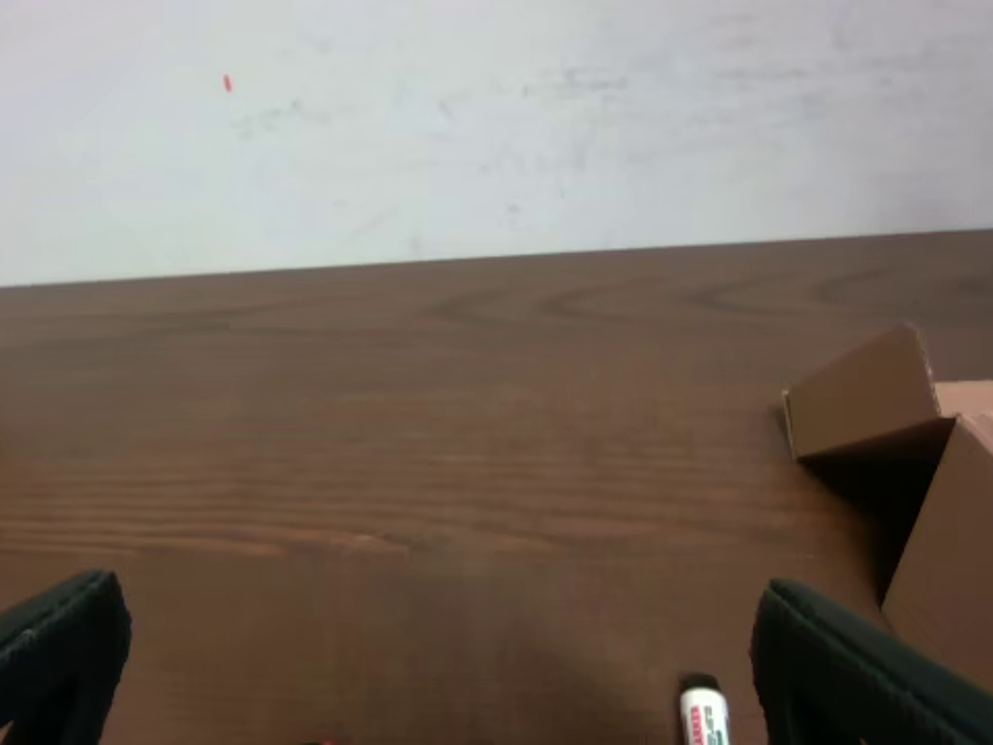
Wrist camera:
The displacement from the fingertips to the marker in the end-effector frame is 0.097 m to the right, 0.136 m down and 0.094 m forward.
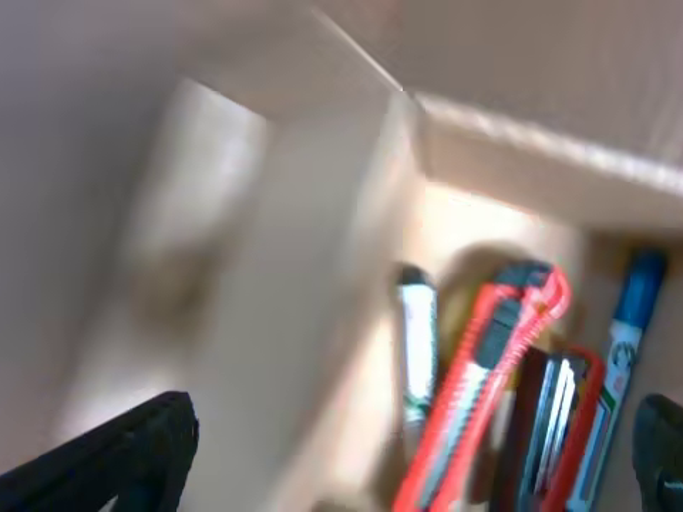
The displacement from the fingertips to the box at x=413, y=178 in the end-effector frame is 0.004 m to the right, 0.002 m up and 0.168 m forward.
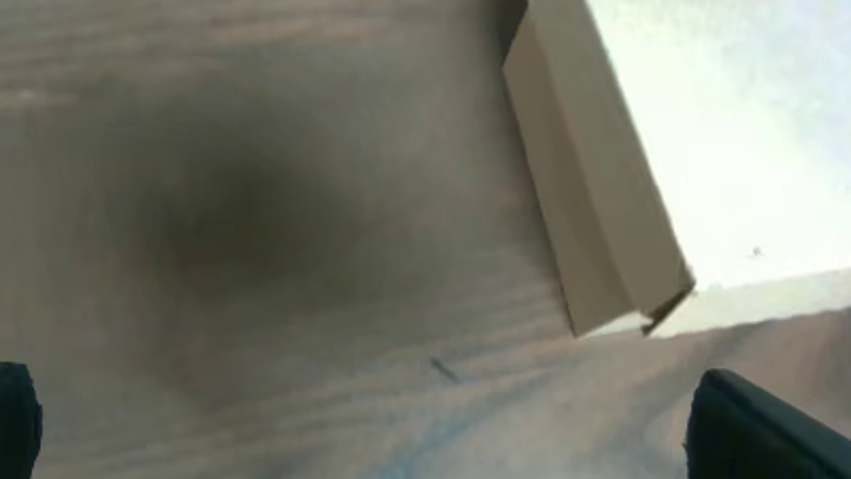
The displacement from the fingertips to the box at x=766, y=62 in the end-effector frame is 0.139 m to the right, 0.001 m up and 0.151 m forward.
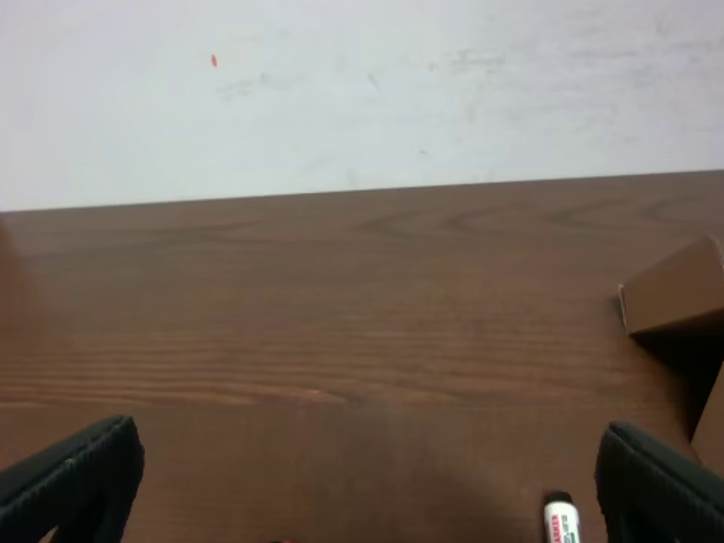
The displacement from the fingertips to the marker in the end-effector frame is 0.097 m to the right, 0.136 m down and 0.093 m forward.
